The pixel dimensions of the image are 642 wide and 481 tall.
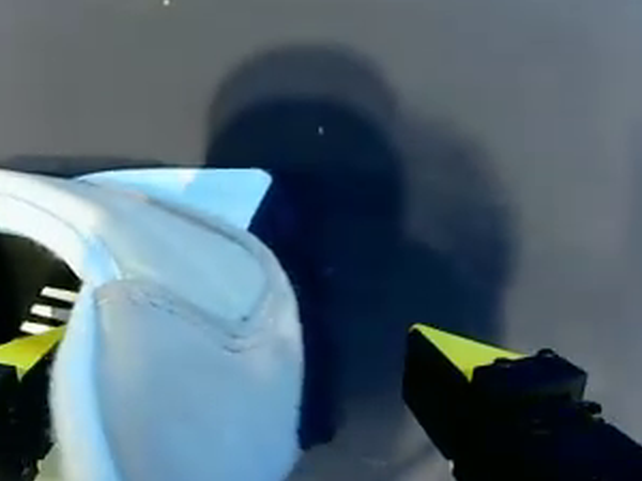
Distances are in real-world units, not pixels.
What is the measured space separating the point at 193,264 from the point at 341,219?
0.087 meters

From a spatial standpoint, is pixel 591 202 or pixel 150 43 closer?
pixel 150 43

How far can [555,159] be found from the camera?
0.164 metres

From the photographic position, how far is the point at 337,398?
0.166 metres

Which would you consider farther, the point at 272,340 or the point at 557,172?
the point at 557,172

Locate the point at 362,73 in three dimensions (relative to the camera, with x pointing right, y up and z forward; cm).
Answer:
(1.6, 5.9, 15.5)

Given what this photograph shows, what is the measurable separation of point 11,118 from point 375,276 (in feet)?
0.507

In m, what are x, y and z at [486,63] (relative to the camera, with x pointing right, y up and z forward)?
(0.067, 0.065, 0.158)

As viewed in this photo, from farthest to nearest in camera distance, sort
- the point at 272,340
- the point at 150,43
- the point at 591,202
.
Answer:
1. the point at 591,202
2. the point at 150,43
3. the point at 272,340

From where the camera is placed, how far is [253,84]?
15.2 cm

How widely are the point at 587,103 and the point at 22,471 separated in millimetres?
220

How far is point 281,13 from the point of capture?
150 millimetres

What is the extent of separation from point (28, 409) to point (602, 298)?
8.13 inches

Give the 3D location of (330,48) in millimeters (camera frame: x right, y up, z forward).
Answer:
(5, 69, 153)

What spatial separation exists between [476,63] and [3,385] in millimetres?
176

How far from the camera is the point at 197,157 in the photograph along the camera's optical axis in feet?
0.502

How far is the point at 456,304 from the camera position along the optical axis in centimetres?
16.6

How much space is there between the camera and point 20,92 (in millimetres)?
144

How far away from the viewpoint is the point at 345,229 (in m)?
0.160

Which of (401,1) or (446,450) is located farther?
(401,1)

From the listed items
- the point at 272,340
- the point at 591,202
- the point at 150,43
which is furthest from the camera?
the point at 591,202

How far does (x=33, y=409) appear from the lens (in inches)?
2.76

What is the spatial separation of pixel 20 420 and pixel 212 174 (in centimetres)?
10.0
